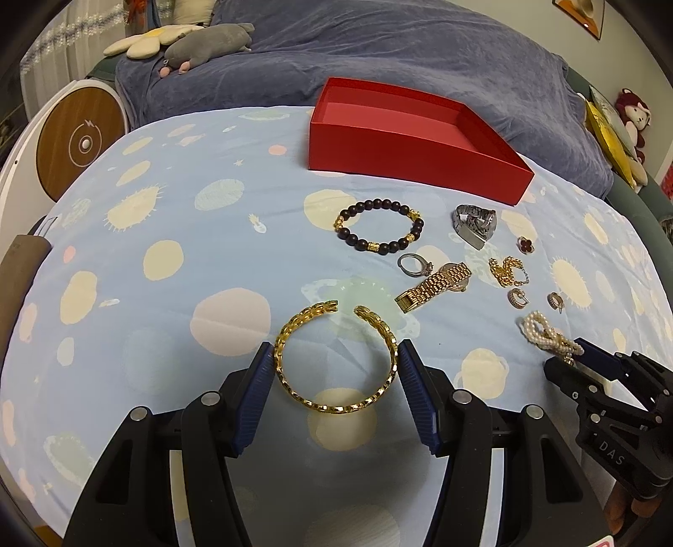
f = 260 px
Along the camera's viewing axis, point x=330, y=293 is 6 inches out.
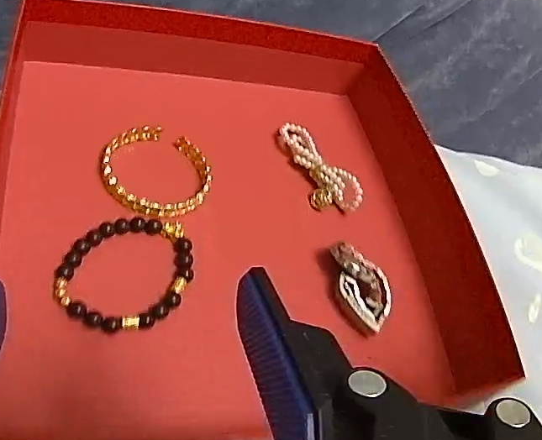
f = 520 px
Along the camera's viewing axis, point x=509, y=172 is 16 inches out.
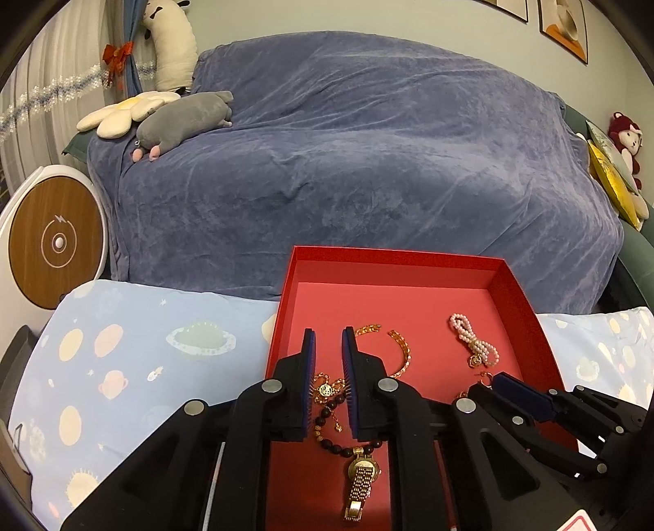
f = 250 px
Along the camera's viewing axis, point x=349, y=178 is 24 inches out.
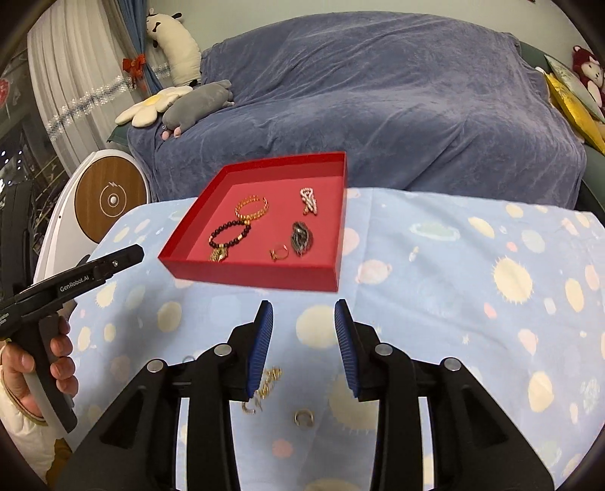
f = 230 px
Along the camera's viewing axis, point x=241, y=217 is 14 inches out.
